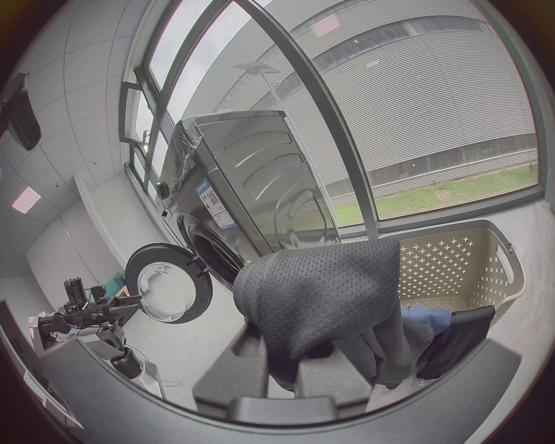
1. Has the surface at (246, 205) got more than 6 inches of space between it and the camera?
Yes.
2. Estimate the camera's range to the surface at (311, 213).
Maybe 0.489 meters.
